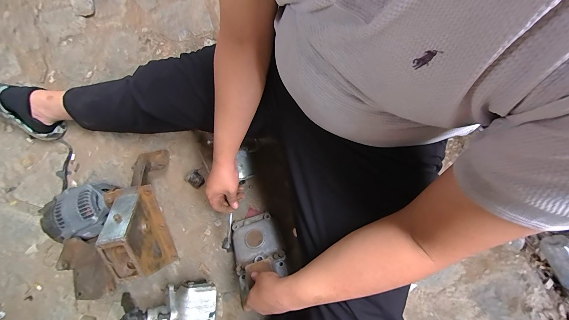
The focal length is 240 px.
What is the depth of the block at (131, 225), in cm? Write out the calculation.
Endpoints: (114, 189), (148, 275)
True span ≈ 21.6 cm
Span in the image = √((148 − 114)² + (275 − 189)²) = 92 px
Depth = focal length × true span ÷ span in the image = 240 × 21.6 ÷ 92 = 56.3 cm
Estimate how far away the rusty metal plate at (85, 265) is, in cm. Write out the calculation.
Endpoints: (68, 239), (98, 298)
True span ≈ 15.3 cm
Span in the image = √((98 − 68)² + (298 − 239)²) = 66 px
Depth = focal length × true span ÷ span in the image = 240 × 15.3 ÷ 66 = 55.6 cm
